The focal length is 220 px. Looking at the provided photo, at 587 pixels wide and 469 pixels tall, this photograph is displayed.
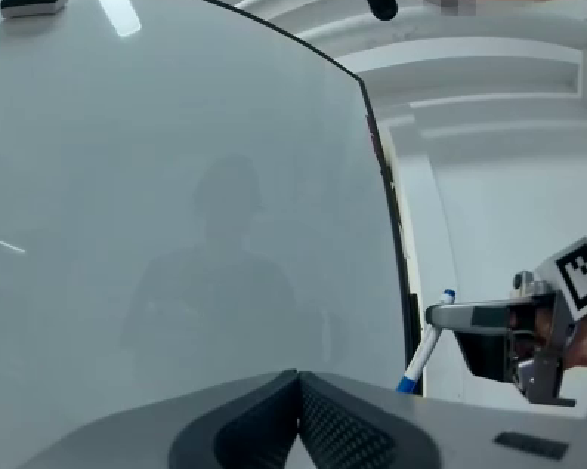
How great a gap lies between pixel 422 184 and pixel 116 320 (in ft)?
2.613

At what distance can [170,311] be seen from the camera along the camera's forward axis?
0.574ft

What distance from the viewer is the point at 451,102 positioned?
754 millimetres

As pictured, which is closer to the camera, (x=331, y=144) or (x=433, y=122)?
(x=331, y=144)

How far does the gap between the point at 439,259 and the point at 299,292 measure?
0.525 m

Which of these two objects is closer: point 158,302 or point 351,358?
point 158,302

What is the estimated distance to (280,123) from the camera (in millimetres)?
320

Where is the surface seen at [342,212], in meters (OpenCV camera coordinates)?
(0.073, -0.034, 0.330)

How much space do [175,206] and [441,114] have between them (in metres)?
1.003

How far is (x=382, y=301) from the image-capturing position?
319 millimetres

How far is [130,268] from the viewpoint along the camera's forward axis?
16.8 cm

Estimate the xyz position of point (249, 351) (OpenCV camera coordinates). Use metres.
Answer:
(-0.044, 0.114, 0.199)

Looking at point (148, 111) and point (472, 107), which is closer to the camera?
point (148, 111)

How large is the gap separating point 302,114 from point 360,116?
185 mm

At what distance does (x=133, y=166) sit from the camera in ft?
0.637

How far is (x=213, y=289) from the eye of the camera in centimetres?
20.1

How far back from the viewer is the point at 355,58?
749 mm

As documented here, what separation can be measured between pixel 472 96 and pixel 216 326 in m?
1.199

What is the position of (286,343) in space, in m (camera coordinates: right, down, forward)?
(-0.008, 0.117, 0.221)

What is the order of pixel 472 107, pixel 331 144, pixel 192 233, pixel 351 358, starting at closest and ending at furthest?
1. pixel 192 233
2. pixel 351 358
3. pixel 331 144
4. pixel 472 107

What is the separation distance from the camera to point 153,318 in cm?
16.5

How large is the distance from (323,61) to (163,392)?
66.5 cm

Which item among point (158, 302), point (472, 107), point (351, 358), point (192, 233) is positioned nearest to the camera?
point (158, 302)
